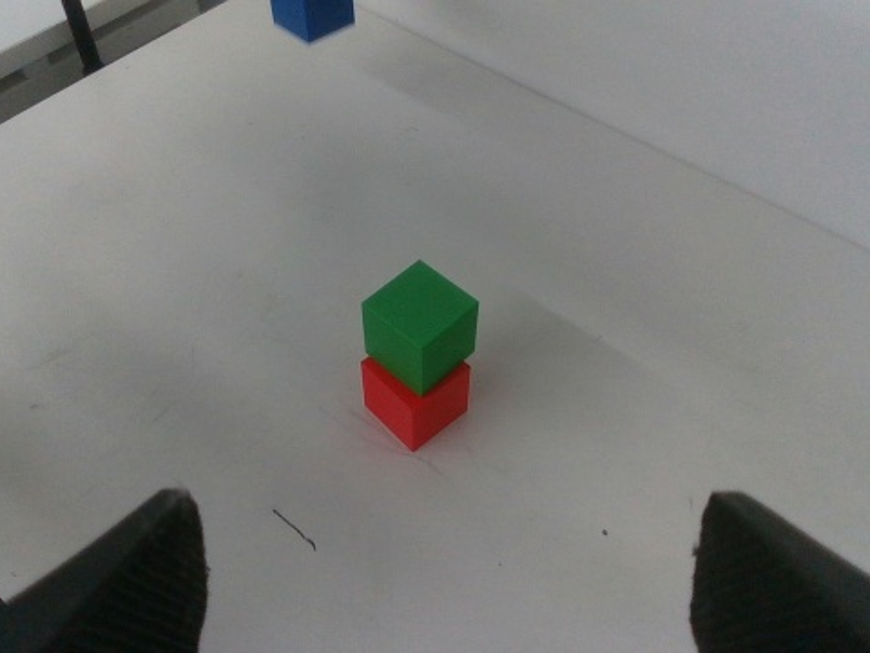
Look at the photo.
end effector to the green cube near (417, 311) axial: 13.6 inches
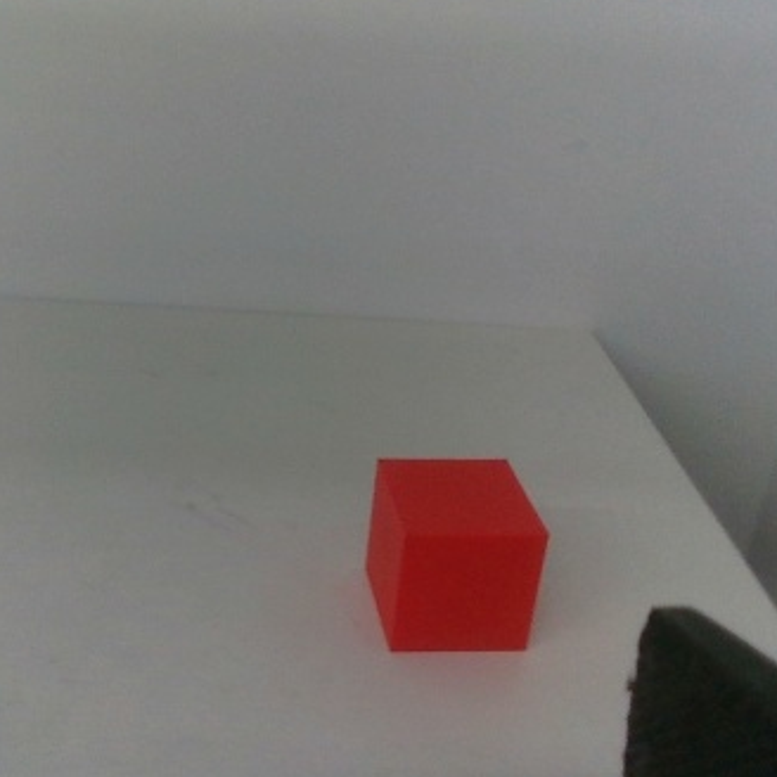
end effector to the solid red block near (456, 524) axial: 8.7 inches
